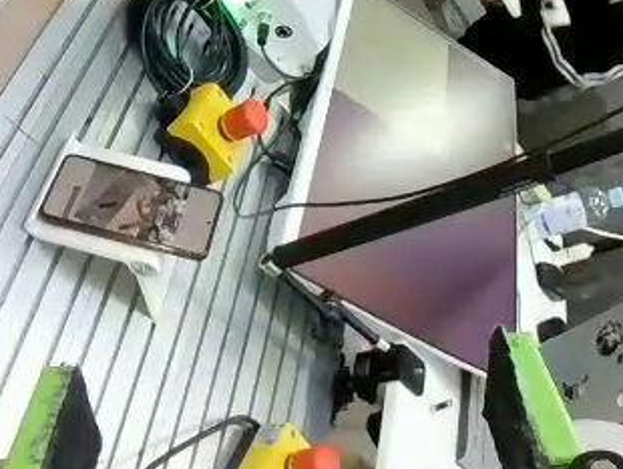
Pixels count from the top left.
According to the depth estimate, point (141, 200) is 61.1 cm from the camera.
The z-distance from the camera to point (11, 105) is 59.7 cm.
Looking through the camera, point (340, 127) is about 94.1 cm away.
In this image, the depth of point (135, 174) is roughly 62.3 cm.
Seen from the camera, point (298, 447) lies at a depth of 69.0 cm.
